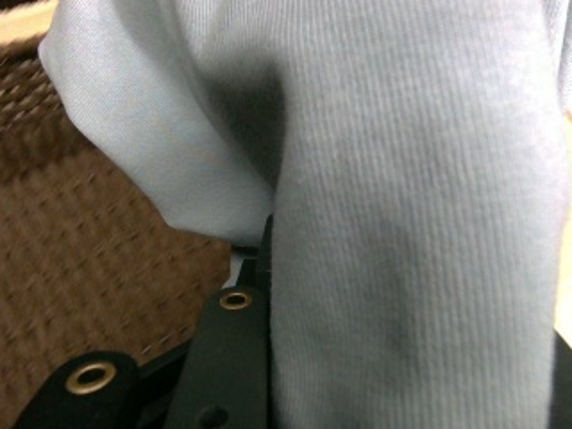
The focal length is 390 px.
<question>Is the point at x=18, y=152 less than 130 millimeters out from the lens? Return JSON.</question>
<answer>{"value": false}</answer>
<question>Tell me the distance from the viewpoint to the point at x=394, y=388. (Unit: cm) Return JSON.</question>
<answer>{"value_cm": 5.6}</answer>
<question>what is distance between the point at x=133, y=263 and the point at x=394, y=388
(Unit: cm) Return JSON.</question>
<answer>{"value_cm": 24.3}</answer>
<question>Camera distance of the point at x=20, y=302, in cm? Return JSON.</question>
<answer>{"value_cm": 25.5}</answer>
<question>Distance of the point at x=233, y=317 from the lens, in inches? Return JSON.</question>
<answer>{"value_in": 3.2}</answer>
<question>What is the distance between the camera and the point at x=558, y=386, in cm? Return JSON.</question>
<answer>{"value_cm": 6.0}</answer>
